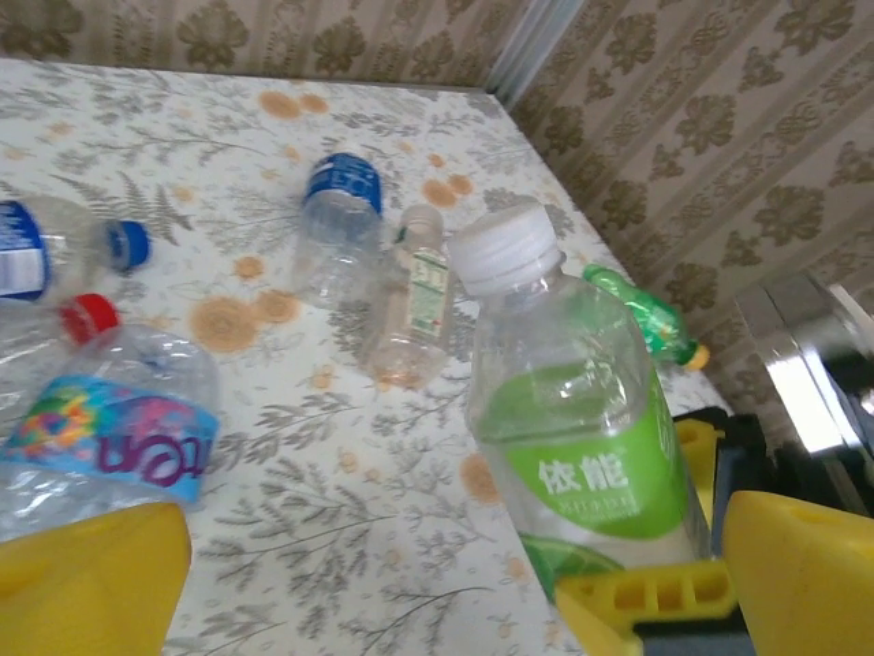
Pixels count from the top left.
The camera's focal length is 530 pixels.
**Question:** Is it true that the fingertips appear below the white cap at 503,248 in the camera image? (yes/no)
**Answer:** Yes.

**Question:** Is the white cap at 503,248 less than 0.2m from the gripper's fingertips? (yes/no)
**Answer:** Yes.

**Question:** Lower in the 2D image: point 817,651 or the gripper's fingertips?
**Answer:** Point 817,651.

